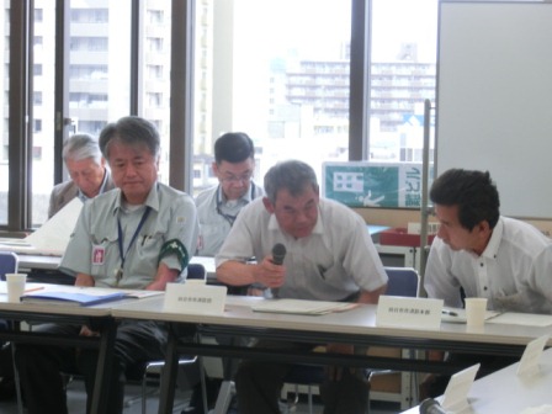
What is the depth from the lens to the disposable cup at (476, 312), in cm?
703.7
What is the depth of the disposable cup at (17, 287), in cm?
739.7
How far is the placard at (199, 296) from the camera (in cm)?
716.3
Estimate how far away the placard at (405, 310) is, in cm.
692.6
